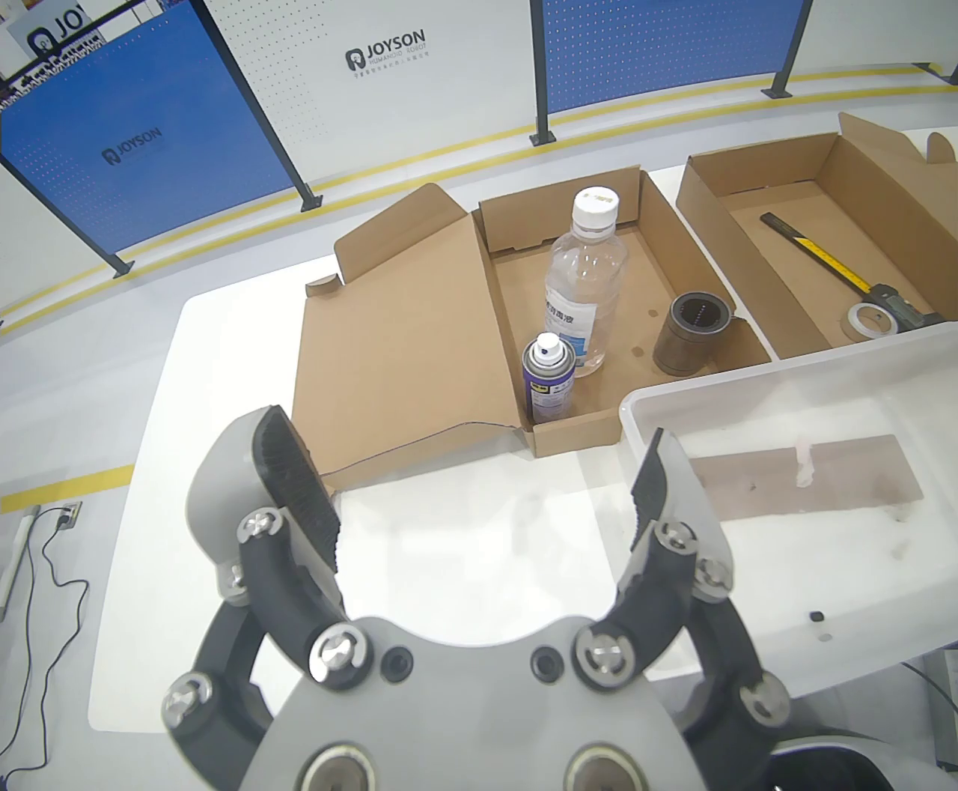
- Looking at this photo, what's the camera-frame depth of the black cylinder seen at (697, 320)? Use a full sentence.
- The estimated depth of the black cylinder seen at (697, 320) from the camera is 13.2 inches.
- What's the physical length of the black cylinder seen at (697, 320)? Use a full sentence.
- The estimate for the length of the black cylinder seen at (697, 320) is 3.2 inches.
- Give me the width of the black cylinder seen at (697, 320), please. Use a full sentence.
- A grasp on the black cylinder seen at (697, 320) requires a jaw opening of about 1.9 inches.
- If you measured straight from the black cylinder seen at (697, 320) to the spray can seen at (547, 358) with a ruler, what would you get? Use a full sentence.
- The vector from the black cylinder seen at (697, 320) to the spray can seen at (547, 358) has a length of 6.7 inches.
